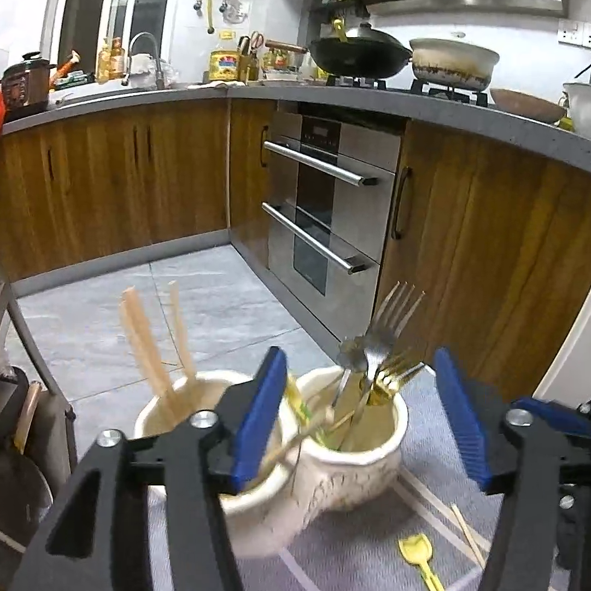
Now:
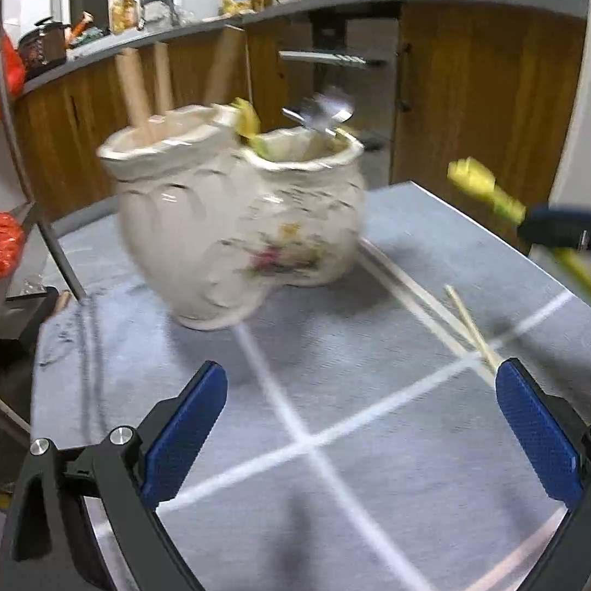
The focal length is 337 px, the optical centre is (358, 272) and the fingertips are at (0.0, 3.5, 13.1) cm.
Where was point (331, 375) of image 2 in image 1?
out of view
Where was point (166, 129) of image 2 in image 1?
[193, 396]
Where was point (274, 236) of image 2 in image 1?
[327, 506]
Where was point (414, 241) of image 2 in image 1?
[431, 449]
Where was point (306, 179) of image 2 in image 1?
[362, 466]
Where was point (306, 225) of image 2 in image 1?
[356, 493]
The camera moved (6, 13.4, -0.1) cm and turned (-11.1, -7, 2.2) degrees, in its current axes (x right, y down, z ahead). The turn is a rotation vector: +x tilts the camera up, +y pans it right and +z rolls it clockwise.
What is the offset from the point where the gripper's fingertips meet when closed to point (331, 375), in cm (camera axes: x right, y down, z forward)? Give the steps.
Match in image 1: out of view, so can't triangulate
Depth by eye: about 19.4 cm
Right of the camera: about -1.6 cm
Down from the camera: about 6.1 cm
From the fingertips = (right, down, depth) - fingertips = (-1.6, 6.1, 19.4) - (0.0, 3.5, 13.1) = (-1.6, 2.6, 6.3) cm
If I closed now, would that point be between the fingertips? no
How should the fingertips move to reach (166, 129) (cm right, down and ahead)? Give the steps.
Match in image 1: (193, 396)
Lens distortion: too large to triangulate
Depth by eye: about 17.9 cm
Right of the camera: about -12.5 cm
Down from the camera: about -9.4 cm
From the fingertips = (right, down, depth) - fingertips = (-12.5, -9.4, 17.9) - (0.0, 3.5, 13.1) = (-12.5, -12.9, 4.8) cm
If I closed now, would that point be between the fingertips? no
